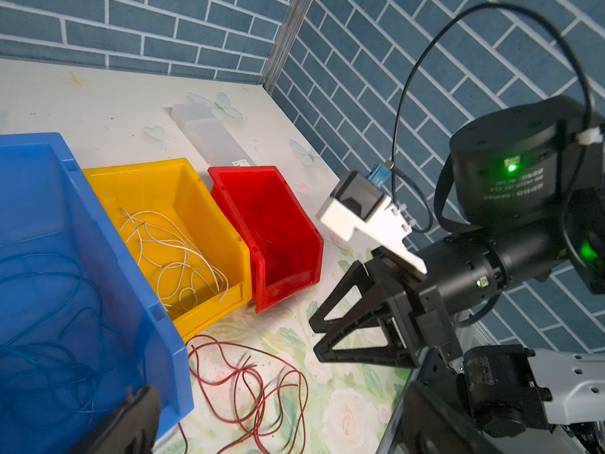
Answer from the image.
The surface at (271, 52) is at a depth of 0.703 m.
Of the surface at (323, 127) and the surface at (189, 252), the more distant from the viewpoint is the surface at (323, 127).
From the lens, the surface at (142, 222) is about 0.303 m away.
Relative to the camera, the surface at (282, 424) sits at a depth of 0.270 m.
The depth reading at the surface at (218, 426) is 0.235 m.
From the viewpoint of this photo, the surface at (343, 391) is 0.335 m away.
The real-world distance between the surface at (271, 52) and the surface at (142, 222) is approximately 0.597 m.
